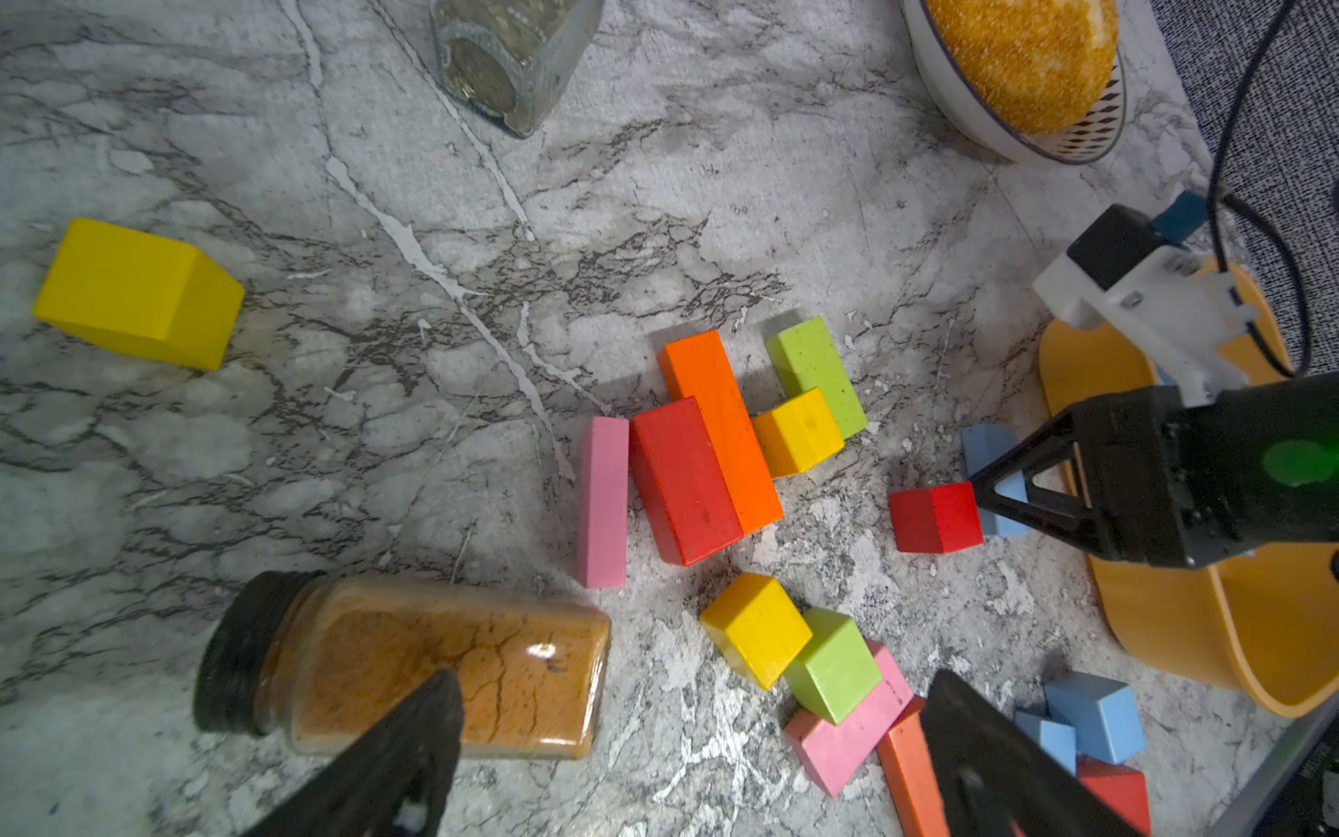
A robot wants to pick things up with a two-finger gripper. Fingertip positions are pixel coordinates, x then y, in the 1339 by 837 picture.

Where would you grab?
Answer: [[425, 718], [464, 542]]

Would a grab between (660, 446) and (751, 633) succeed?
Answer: No

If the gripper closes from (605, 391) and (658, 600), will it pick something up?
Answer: Yes

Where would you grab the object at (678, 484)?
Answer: [[542, 513], [728, 476]]

